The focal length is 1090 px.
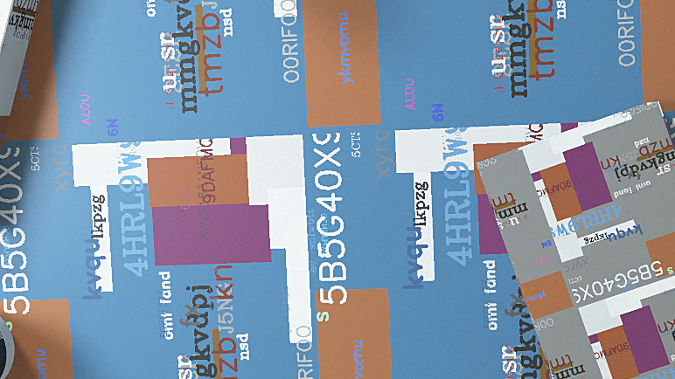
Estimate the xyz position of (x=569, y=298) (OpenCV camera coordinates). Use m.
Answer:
(0.148, 0.069, 0.694)

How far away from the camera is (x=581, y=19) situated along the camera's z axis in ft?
2.32

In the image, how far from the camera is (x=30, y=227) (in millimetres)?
742

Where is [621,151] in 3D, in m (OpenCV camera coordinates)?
(0.179, -0.024, 0.686)

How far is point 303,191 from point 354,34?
0.11m

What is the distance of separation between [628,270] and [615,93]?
116 millimetres

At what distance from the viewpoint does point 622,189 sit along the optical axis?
0.69 meters

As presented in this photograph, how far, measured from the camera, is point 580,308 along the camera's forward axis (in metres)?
0.69

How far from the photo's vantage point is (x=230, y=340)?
73.8 cm

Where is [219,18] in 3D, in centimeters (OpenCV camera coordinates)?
(-7.9, -11.4, 72.4)

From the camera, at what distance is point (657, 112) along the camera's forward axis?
2.239ft

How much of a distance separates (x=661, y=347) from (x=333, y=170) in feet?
0.79

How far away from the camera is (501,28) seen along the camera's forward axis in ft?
2.34

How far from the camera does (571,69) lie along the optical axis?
71.1 centimetres

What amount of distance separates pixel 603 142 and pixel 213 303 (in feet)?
0.91

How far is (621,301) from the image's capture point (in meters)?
0.69

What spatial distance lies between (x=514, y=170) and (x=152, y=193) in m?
0.24
